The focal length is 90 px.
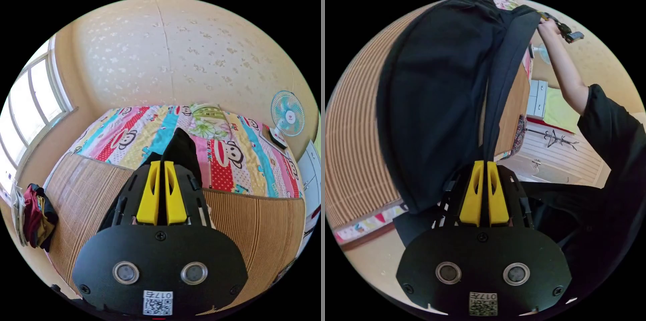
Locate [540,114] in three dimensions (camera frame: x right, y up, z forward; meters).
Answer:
(1.234, 1.127, 1.788)

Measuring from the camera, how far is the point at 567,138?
1.942 m

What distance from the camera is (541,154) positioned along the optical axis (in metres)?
2.403

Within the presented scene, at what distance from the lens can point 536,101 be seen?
5.734 feet

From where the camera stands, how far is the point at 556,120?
5.893ft

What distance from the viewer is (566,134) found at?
6.278 feet

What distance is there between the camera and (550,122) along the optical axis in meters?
1.888

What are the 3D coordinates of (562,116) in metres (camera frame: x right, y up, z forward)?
(1.867, 1.172, 1.701)

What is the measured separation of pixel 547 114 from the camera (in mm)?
1862

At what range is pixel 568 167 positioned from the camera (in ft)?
7.114

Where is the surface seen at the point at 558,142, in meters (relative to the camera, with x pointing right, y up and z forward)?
(1.940, 0.589, 2.101)

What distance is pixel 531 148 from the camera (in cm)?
248.9
